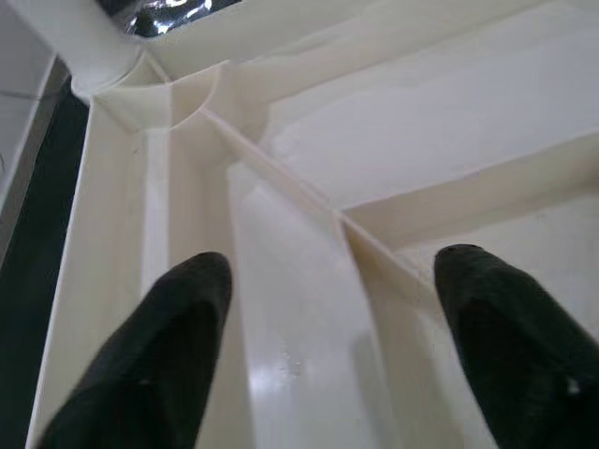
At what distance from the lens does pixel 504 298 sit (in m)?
0.071

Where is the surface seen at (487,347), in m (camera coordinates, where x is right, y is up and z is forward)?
(0.037, -0.025, 0.074)

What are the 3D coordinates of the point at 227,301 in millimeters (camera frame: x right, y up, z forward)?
(-17, -20, 94)

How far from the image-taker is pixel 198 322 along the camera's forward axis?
76 millimetres

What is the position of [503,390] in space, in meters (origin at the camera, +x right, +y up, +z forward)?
(0.038, -0.032, 0.070)

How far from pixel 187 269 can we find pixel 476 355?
0.214ft

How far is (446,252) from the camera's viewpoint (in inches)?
3.88

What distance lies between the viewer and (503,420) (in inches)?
2.76

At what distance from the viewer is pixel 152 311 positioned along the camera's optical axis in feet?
0.234

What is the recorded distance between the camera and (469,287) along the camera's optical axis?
8.1 centimetres

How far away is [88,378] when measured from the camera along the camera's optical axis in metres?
0.061

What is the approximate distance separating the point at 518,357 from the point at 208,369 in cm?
6.0

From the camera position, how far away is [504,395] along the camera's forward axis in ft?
0.227

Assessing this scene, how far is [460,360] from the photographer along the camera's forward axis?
0.083 meters
